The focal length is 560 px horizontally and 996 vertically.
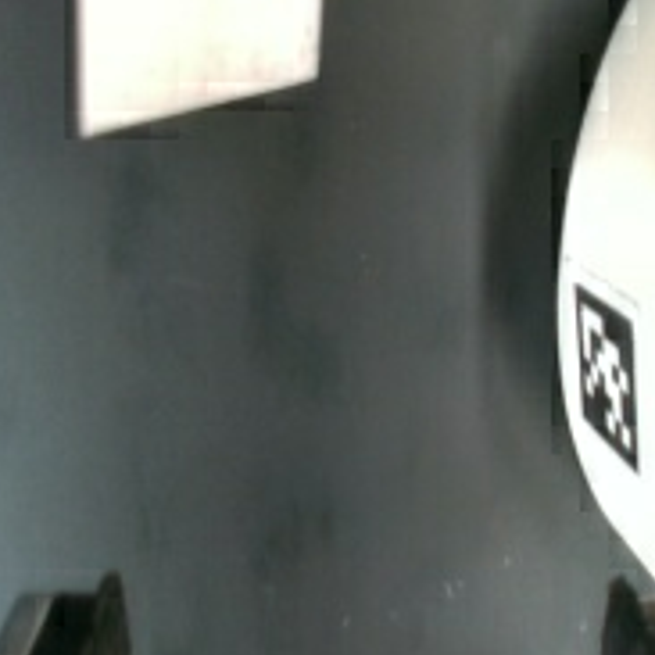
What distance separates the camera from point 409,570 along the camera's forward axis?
0.482 feet

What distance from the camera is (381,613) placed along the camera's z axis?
0.15 m

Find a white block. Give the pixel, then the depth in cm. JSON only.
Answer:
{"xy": [195, 30], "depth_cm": 8.6}

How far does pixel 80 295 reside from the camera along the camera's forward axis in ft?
0.41

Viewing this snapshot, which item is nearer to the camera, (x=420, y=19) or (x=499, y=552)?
(x=420, y=19)

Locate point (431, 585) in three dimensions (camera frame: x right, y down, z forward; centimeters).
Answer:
(2.7, 3.8, 14.9)

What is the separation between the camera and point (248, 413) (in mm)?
134

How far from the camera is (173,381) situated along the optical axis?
0.13m

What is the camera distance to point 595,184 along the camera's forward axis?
4.96 inches

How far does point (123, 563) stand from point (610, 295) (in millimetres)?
115

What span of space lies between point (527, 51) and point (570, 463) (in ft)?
0.20

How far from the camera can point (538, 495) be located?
0.15m

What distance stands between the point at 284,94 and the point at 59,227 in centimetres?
5.1

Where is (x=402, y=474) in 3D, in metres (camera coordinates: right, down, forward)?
(0.019, 0.021, 0.143)

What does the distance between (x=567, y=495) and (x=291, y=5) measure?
10.9 centimetres

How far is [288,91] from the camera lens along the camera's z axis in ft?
0.41

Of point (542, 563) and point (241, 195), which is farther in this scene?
point (542, 563)
